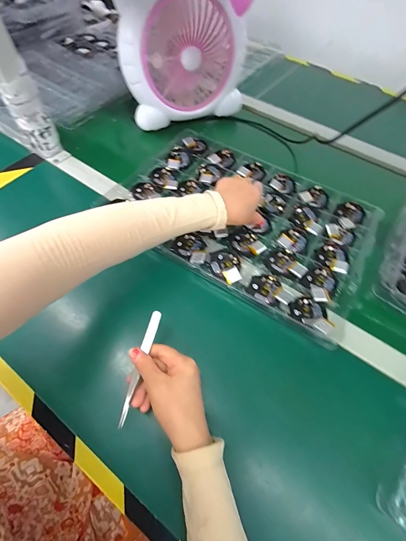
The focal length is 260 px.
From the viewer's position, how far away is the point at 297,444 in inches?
15.68

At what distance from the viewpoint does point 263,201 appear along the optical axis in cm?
49.0

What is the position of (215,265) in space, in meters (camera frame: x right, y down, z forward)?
(0.019, -0.008, 0.403)

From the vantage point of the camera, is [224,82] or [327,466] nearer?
[327,466]

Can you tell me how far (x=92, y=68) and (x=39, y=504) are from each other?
91.3 cm

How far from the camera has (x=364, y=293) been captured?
438mm

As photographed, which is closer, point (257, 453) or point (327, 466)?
point (327, 466)

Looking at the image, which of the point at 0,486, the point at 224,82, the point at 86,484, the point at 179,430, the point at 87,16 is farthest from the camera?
the point at 87,16

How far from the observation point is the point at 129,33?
48.2cm

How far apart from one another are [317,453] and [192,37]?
756 mm

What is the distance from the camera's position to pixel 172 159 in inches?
21.37

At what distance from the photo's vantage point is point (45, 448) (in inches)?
16.88

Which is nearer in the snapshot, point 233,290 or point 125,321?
point 233,290

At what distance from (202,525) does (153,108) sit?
0.673 m

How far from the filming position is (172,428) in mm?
251

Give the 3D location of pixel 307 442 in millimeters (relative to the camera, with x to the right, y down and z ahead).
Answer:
(157, 258, 392)

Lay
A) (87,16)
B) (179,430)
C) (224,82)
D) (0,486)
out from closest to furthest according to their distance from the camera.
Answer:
1. (179,430)
2. (0,486)
3. (224,82)
4. (87,16)

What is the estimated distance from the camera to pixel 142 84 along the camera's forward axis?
1.753ft

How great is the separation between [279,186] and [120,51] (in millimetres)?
392

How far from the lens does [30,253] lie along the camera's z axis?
0.787 ft

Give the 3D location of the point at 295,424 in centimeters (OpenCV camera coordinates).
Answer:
(14.6, 24.4, 41.4)

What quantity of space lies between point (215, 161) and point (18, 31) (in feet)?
2.260

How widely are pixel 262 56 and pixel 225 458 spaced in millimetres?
1033
